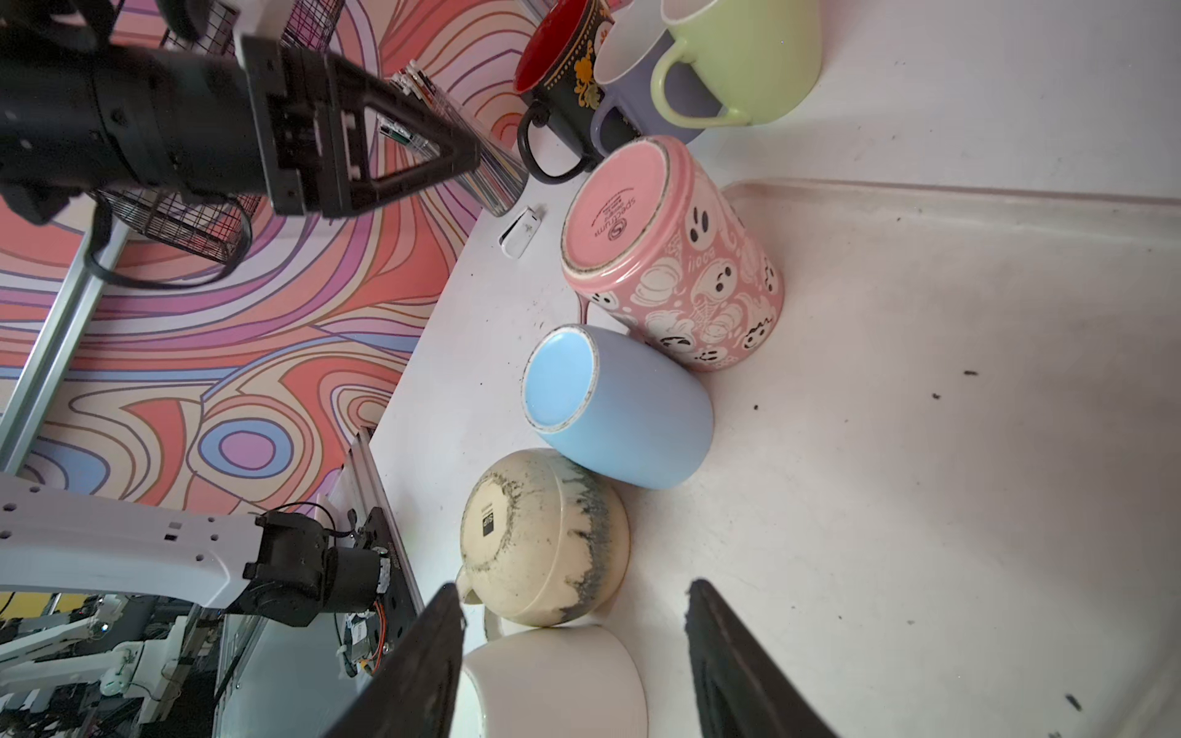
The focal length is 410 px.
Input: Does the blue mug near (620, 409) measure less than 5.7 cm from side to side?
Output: No.
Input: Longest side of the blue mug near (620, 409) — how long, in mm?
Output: 122 mm.
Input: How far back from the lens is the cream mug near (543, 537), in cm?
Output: 22.8 cm.
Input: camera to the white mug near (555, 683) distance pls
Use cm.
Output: 20.9 cm.
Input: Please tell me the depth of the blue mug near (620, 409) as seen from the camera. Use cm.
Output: 21.1 cm.
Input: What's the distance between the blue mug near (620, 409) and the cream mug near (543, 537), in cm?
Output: 8.1 cm.
